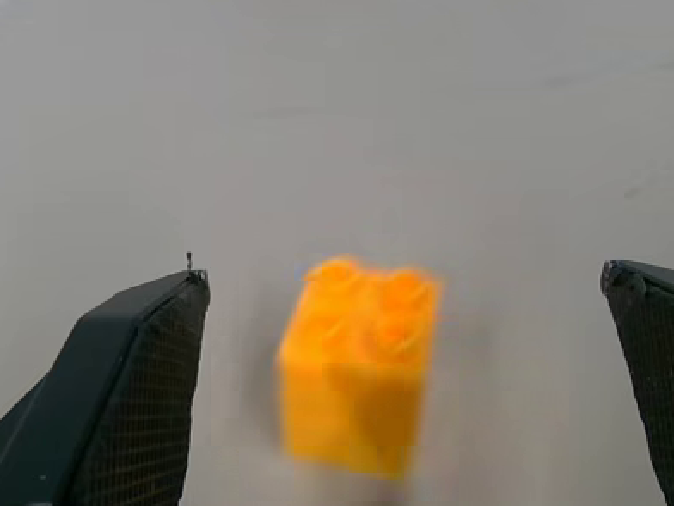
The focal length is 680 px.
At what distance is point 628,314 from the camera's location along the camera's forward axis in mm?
96

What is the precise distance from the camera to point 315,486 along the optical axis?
0.170m

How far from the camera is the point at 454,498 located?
167 millimetres

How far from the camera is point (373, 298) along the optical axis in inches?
6.24

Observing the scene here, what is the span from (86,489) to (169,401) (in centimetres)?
2.2

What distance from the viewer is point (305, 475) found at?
0.171m

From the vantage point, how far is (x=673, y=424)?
82 mm

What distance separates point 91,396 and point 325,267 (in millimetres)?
104

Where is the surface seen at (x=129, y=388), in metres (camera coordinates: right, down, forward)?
(-0.021, 0.014, 0.069)

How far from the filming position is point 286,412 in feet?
0.521

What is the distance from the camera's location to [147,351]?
0.074 m

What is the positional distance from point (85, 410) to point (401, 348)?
9.2 cm

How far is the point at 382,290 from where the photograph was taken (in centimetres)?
16.1

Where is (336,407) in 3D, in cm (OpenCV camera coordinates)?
(0.0, 3.5, 15.3)

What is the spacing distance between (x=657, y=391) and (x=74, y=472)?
70 millimetres

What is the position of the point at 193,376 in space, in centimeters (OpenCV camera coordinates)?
(-2.0, 1.7, 9.4)
